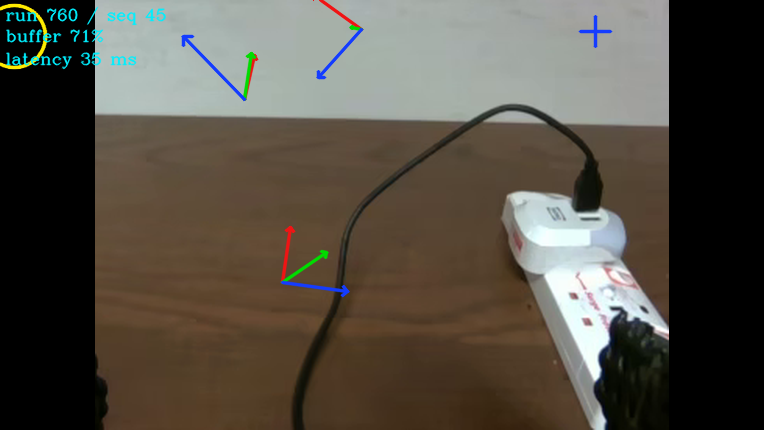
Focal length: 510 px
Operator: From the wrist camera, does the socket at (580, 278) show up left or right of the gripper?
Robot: Right
